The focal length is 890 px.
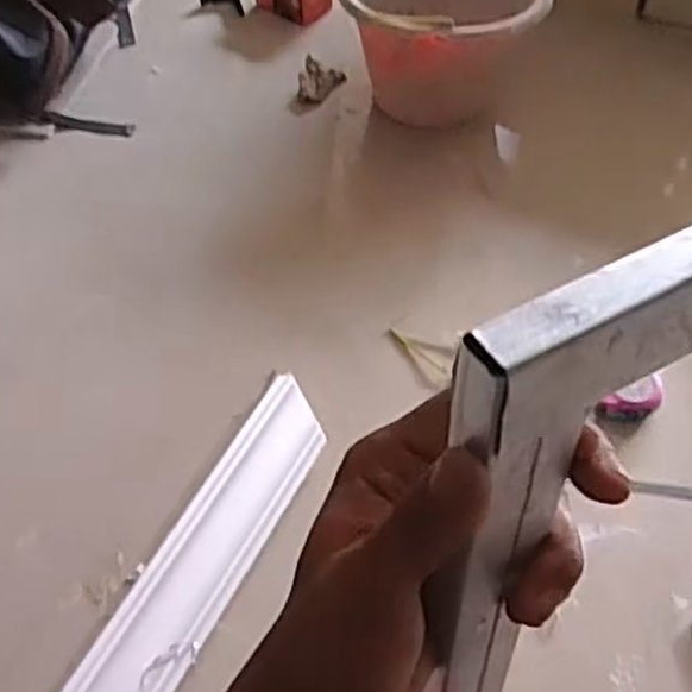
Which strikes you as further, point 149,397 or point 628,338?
point 149,397

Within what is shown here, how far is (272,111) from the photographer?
1.50 m

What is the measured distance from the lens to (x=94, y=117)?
1.47 metres

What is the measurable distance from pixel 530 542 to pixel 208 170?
1192 millimetres

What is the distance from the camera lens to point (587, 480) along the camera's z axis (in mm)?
260

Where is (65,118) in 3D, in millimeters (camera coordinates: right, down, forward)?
(-467, -379, 1457)

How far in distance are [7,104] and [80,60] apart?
207 millimetres

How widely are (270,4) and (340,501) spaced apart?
1.58 meters

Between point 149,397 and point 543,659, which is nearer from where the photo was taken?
point 543,659

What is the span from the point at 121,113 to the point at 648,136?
3.291ft

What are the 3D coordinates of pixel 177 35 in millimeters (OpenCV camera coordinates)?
(-327, -600, 1709)

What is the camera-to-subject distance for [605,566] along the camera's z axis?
944mm

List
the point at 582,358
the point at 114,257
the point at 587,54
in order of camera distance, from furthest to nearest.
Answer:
the point at 587,54 → the point at 114,257 → the point at 582,358

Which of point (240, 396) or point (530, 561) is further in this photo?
point (240, 396)

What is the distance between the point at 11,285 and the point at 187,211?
0.28 metres

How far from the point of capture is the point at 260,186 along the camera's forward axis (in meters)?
1.37

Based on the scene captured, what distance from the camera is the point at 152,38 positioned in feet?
5.54

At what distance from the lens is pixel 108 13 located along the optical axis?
162.4 centimetres

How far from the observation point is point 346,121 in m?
1.49

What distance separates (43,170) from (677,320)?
4.429 ft

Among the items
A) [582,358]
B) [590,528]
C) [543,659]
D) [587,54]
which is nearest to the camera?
[582,358]

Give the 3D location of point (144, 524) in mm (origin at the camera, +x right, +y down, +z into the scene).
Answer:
(-235, 208, 1013)

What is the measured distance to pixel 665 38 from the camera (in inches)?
65.99
